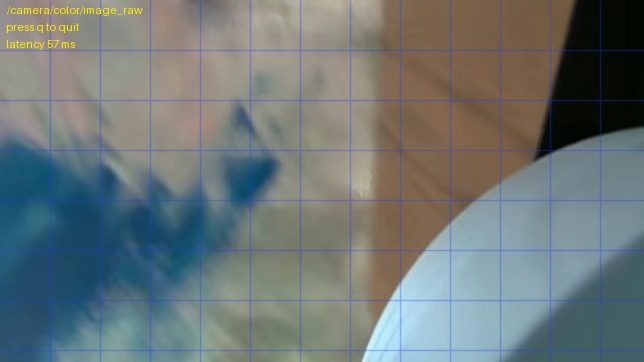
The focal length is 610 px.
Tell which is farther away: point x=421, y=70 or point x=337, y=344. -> point x=337, y=344
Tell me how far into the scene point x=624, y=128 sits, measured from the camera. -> Depth: 0.220 m.
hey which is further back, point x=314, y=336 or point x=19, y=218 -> Point x=314, y=336 lies farther out.
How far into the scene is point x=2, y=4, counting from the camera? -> Point x=2, y=4 sits about 0.458 m away.
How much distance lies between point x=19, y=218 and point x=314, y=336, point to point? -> The distance is about 0.302 m.
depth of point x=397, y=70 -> Approximately 0.481 m.
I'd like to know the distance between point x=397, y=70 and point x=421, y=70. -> The distance is about 0.050 m.
